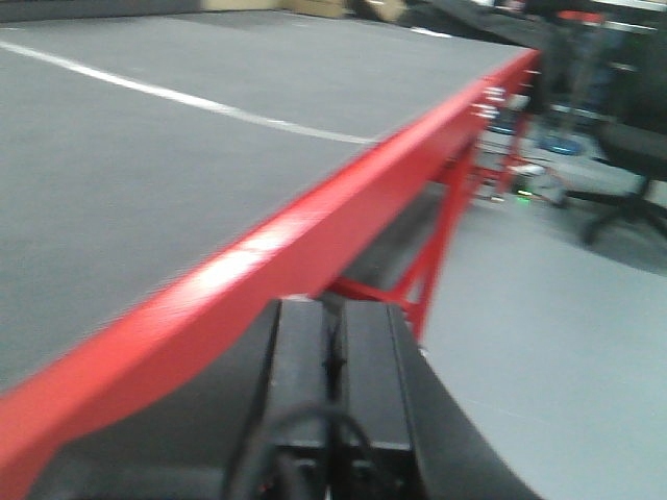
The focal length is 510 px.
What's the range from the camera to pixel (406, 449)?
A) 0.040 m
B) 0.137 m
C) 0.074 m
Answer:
C
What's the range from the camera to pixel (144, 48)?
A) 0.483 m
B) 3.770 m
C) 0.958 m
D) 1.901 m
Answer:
C
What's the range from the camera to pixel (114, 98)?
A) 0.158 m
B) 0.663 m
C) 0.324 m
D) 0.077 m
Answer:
B
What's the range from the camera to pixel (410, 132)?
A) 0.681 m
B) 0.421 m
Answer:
A
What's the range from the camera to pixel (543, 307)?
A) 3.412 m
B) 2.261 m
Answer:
B
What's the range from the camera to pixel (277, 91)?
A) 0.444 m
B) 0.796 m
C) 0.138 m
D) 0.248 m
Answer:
B
